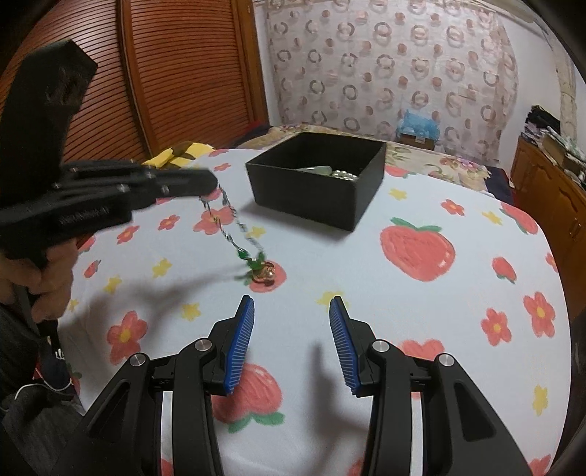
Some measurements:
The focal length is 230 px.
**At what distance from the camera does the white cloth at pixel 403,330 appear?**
13.9 centimeters

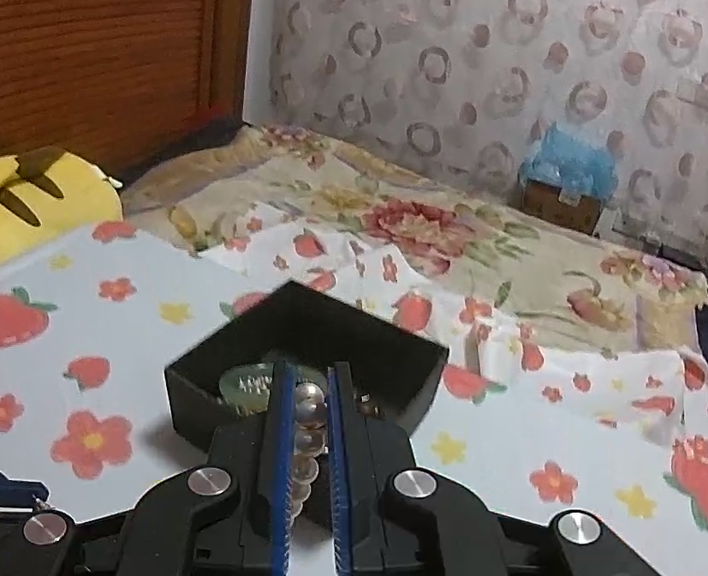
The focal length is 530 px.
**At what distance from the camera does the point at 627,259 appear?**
123.6 centimeters

